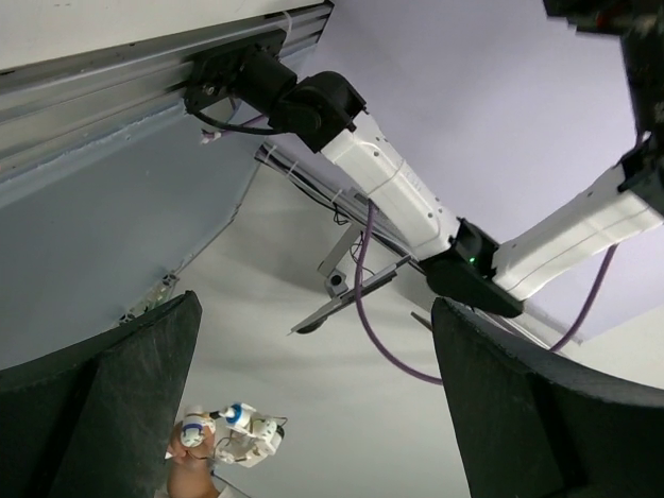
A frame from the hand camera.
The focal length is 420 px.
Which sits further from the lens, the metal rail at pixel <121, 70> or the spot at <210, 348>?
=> the spot at <210, 348>
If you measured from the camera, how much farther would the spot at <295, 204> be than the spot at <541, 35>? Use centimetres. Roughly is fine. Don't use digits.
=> forty-three centimetres
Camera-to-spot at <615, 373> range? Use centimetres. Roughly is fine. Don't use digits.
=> one hundred three centimetres
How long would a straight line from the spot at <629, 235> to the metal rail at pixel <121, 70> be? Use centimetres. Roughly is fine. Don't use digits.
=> forty-eight centimetres
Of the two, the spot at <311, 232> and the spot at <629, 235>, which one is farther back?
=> the spot at <311, 232>
